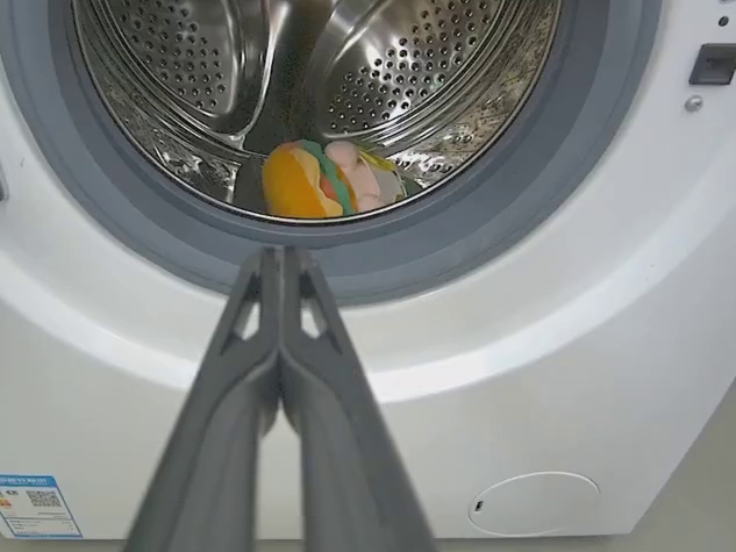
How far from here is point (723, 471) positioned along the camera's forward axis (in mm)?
697

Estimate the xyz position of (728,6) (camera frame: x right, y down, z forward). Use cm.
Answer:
(18.0, -13.6, 29.5)

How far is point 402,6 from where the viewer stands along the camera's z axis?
644 mm

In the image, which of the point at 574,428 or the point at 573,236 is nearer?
the point at 573,236

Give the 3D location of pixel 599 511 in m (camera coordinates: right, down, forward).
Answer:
(0.208, 0.214, 0.563)

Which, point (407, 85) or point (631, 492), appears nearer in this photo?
point (631, 492)

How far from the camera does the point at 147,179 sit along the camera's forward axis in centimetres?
38.6

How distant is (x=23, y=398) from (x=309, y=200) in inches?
11.17

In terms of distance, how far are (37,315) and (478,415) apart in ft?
1.058

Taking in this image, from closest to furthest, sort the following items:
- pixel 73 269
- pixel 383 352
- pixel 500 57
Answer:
pixel 73 269
pixel 383 352
pixel 500 57

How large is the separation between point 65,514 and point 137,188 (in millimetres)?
337

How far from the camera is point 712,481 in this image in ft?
2.249

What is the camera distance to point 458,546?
1.948 ft

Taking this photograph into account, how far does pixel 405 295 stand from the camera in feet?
1.291

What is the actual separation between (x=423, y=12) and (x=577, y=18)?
14.39 inches

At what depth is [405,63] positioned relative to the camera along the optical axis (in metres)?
0.685

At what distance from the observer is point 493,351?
16.78 inches

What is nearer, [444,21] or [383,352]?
[383,352]

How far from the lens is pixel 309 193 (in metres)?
0.522

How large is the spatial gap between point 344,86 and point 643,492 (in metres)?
0.524

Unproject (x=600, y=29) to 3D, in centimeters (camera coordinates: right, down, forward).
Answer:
(11.9, -12.8, 30.0)

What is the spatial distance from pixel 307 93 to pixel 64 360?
449 mm

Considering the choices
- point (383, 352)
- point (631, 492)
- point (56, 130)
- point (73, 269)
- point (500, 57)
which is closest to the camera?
point (56, 130)
